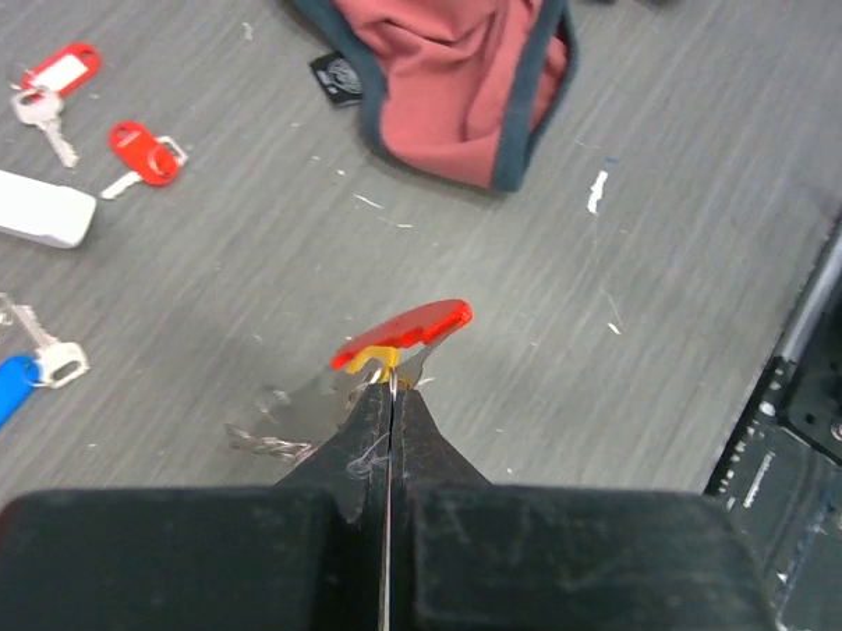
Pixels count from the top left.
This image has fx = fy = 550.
[request] Which sideways direction is toward the blue-tagged key located at 13,382 for the gripper, left or right?
[reply] left
[request] To get the red-tagged key located at 75,63 to the horizontal middle of the wrist-camera image, which way does it need to be moved sideways?
[reply] right
[request] With the blue-tagged key located at 13,382 as the fixed target, is the red-tagged key located at 75,63 moved down or up in the image?
[reply] down
